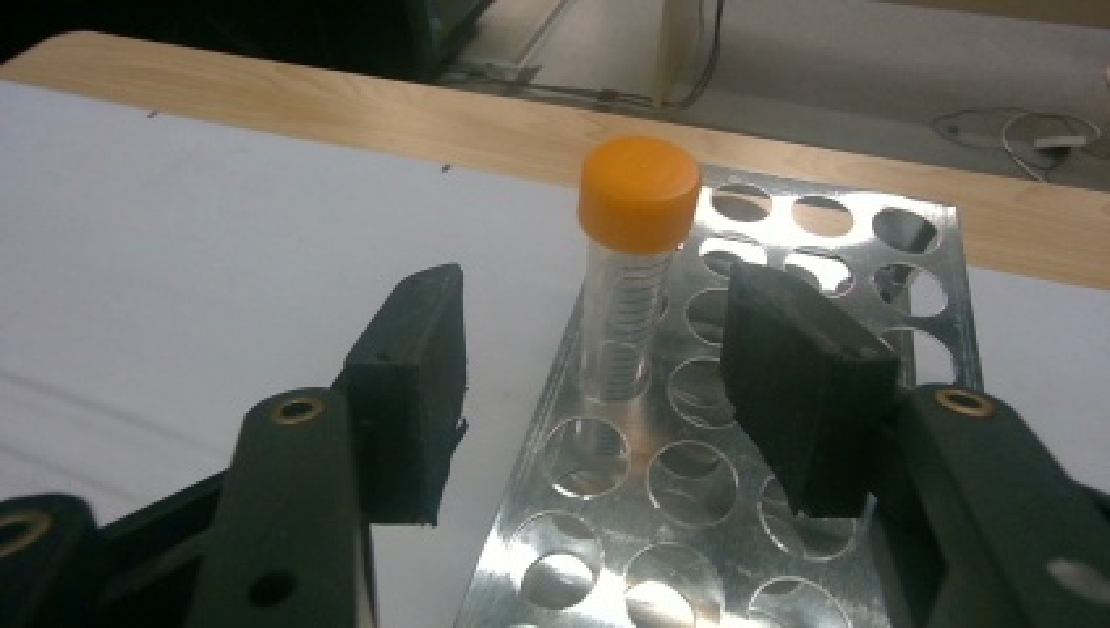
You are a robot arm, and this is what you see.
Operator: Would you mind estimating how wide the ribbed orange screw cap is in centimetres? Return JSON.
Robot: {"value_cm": 2.0}
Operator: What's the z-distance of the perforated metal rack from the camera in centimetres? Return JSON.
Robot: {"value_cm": 11.5}
